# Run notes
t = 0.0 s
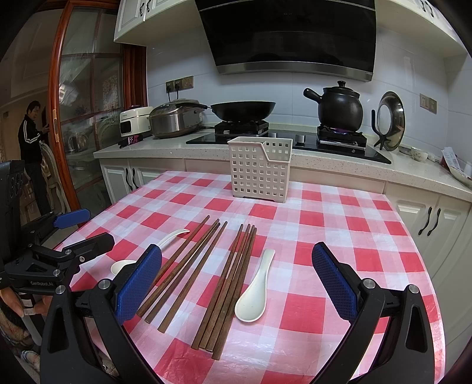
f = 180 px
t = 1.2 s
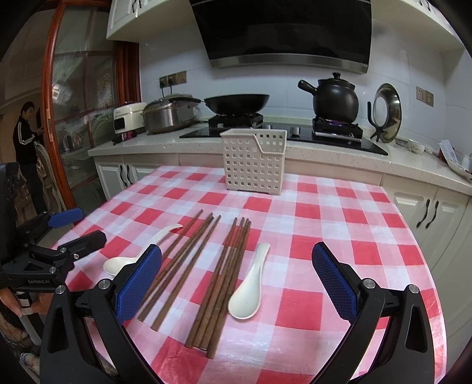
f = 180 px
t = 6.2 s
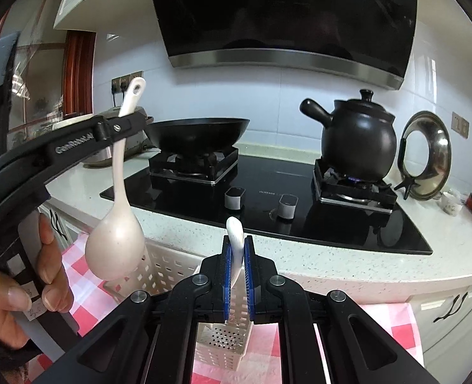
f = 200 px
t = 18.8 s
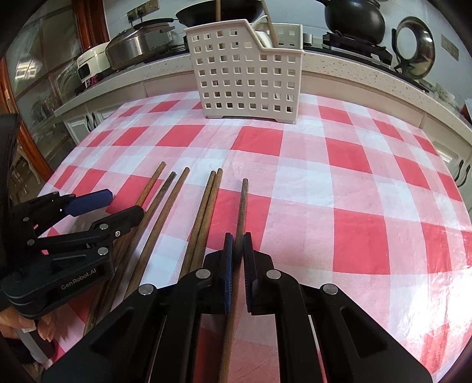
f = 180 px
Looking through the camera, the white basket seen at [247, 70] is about 7.5 inches away.
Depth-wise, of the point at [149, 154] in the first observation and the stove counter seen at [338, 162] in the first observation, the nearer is the stove counter seen at [338, 162] in the first observation.
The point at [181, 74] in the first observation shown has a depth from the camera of 42.5 inches.
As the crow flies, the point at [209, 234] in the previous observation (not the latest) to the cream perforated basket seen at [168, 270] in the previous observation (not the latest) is 4.2 inches.
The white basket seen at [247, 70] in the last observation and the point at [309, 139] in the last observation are 4.6 inches apart.
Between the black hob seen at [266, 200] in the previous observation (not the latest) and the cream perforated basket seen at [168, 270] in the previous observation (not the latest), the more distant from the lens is the black hob.
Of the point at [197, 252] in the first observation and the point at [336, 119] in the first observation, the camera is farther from the point at [336, 119] in the first observation.
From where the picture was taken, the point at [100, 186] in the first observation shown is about 46.8 inches away.
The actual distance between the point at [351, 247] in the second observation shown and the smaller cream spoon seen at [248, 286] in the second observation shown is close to 7.7 inches.
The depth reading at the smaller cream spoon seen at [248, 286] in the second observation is 8.4 inches.
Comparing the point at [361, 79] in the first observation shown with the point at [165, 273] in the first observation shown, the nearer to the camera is the point at [165, 273] in the first observation shown.
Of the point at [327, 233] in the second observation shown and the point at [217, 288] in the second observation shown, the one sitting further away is the point at [327, 233] in the second observation shown.
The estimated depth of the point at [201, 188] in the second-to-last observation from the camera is 18.4 inches.
